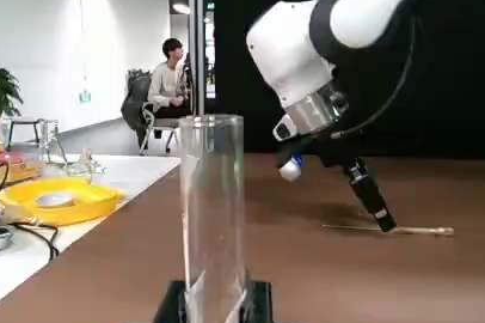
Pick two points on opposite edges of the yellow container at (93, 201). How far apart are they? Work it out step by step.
Actual size ≈ 19.1 cm
Edge pixels: (0, 202), (120, 202)
Size in the image = 120 - 0 = 120 px
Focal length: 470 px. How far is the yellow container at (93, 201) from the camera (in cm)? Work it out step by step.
Distance = focal length · actual size / size in the image = 470 · 19.1 / 120 = 74.8 cm
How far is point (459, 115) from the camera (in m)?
1.271
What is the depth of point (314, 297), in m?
0.513
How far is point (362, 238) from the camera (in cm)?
68.7
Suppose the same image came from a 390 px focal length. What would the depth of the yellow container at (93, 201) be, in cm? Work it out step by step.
Distance = focal length · actual size / size in the image = 390 · 19.1 / 120 = 62.1 cm
